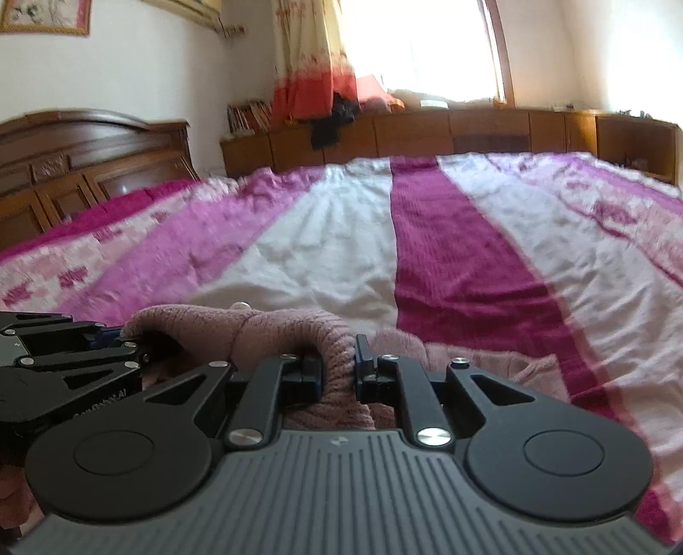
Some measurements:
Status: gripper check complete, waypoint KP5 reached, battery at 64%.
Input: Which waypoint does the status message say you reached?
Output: Waypoint KP5
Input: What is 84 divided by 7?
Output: It is 12.
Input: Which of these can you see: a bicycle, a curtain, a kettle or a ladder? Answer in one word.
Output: Curtain
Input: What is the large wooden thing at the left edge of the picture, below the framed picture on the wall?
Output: It is a carved wooden headboard.
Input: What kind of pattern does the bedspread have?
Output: It has broad white and magenta or purple stripes, with some floral bands.
Input: what depth is the carved wooden headboard at (86, 154) at
Output: 1.02 m
Input: What is the distance between the point at (273, 329) and the red-hemmed curtain at (307, 77), measured point to point?
Output: 2.45 m
